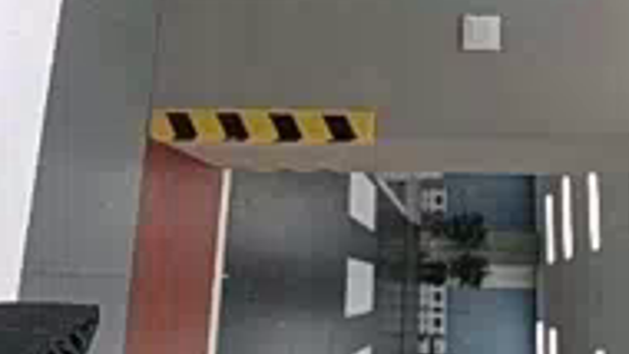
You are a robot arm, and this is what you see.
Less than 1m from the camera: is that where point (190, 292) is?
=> No.
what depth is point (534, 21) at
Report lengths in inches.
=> 93.5
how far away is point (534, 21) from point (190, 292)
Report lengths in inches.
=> 68.6
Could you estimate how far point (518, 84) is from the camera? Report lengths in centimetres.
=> 234.8
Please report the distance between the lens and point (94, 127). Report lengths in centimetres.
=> 222.5
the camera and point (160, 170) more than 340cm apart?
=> No.
